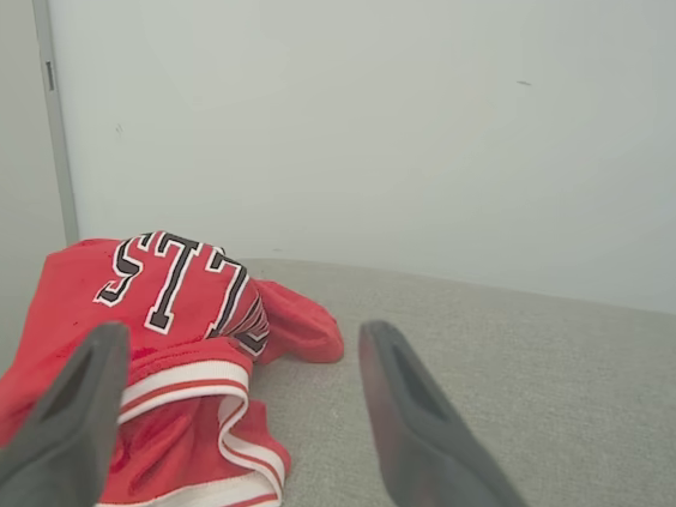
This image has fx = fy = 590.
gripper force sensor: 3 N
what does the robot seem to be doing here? it looks like the gripper is being used to handle or pick up a piece of clothing.
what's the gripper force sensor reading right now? 3 N
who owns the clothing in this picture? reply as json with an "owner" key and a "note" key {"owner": null, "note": "can't tell who owns it from a photo"}
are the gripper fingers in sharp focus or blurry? they look blurry
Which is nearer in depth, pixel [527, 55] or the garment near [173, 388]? The garment near [173, 388]
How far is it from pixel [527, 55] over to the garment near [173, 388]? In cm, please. ~53.3 centimeters
